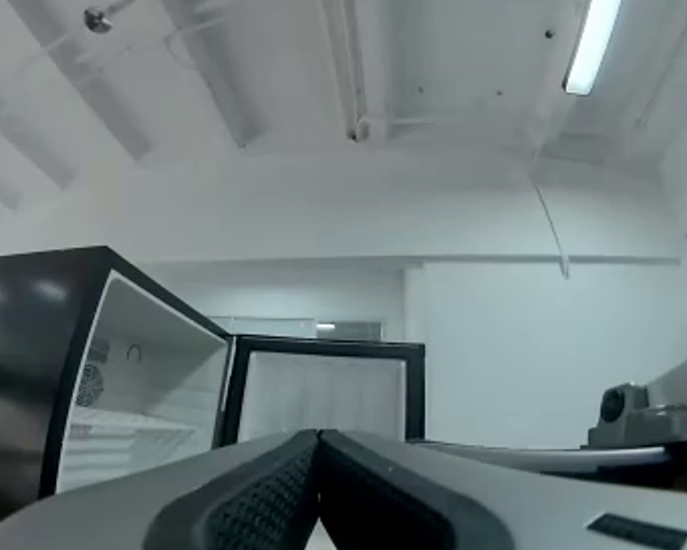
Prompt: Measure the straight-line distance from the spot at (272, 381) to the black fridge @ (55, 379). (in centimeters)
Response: 45.8 centimeters or so.

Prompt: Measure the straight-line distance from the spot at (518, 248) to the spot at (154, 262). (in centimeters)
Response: 345.2 centimeters or so.

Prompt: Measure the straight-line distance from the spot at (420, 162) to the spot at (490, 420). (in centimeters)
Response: 245.6 centimeters or so.

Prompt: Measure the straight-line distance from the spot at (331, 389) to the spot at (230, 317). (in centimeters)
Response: 260.6 centimeters or so.

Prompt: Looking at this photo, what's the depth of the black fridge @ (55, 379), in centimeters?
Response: It's roughly 28.9 centimeters from the lens.

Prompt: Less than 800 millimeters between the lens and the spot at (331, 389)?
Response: yes

